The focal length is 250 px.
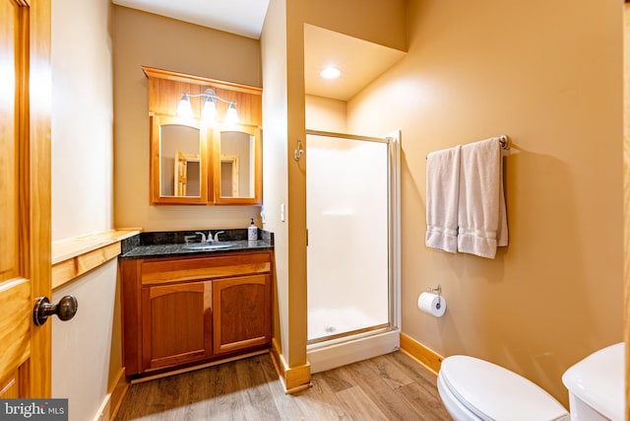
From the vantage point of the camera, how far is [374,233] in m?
2.25

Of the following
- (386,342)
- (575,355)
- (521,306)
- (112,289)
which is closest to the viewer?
(575,355)

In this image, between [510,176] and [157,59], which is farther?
[157,59]

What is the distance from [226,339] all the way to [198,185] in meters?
1.34

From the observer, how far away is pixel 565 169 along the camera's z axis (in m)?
1.16

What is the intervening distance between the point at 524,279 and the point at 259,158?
7.21 ft

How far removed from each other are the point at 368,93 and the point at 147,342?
2756 mm

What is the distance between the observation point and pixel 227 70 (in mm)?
2516

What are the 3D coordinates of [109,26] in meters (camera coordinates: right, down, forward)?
(-1.66, -1.49, 2.04)

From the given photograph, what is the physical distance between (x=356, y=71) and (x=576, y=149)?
5.55 feet

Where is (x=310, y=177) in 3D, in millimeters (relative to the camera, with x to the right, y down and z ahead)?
(-36, -264, 2059)

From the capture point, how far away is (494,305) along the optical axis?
4.78 ft

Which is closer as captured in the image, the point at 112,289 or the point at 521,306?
the point at 521,306

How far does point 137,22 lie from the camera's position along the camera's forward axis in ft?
7.27

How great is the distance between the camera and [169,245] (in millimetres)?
2170

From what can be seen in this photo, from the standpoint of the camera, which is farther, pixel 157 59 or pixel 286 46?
pixel 157 59

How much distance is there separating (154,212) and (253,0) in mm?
1991

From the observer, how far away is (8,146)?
0.58m

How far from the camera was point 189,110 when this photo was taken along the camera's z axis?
2.28 metres

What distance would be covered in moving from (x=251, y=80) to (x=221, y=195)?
4.04 ft

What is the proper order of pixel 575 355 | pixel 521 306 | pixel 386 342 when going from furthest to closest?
pixel 386 342, pixel 521 306, pixel 575 355

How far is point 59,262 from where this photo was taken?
946mm

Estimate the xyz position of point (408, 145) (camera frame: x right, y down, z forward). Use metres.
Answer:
(0.75, -0.52, 2.03)
